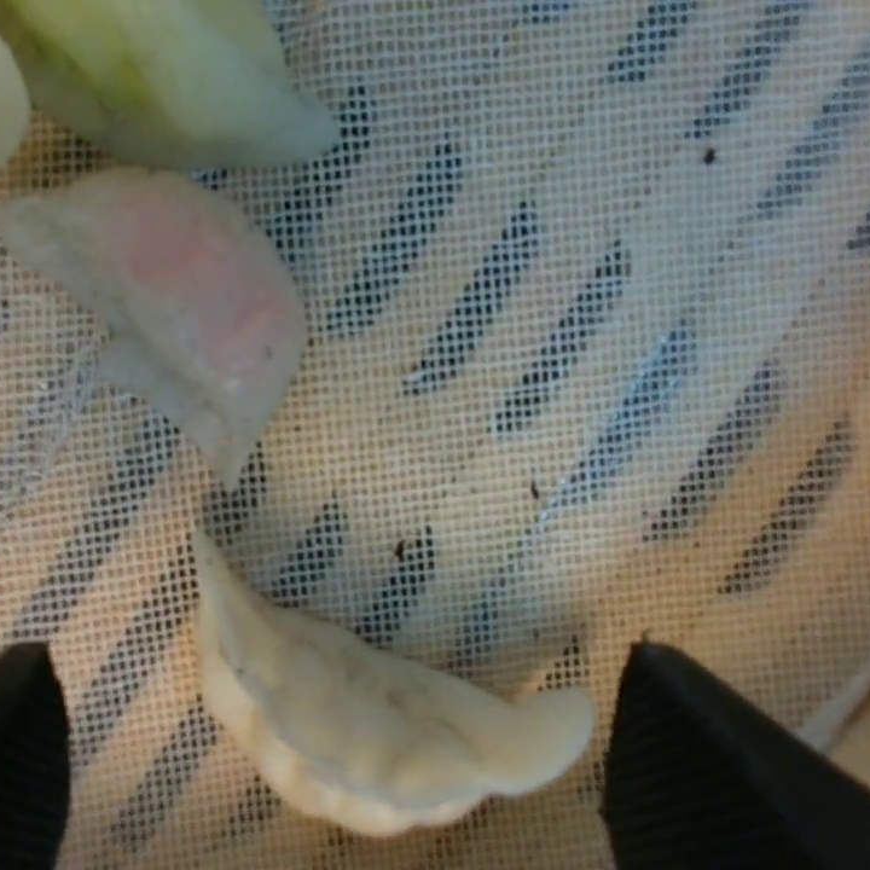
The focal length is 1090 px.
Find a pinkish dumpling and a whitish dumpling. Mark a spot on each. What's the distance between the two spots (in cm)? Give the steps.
Pinkish dumpling: at (183, 303), depth ≈ 13.1 cm
Whitish dumpling: at (373, 724), depth ≈ 13.8 cm
Difference across the image ≈ 5.7 cm
Depth difference = 13.8 - 13.1 = 0.7 cm
Total distance = √(difference across the image² + depth difference²) = √(5.7² + 0.7²) = 5.7 cm
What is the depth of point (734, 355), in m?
0.149
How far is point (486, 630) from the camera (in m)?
0.150
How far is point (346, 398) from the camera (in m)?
0.144
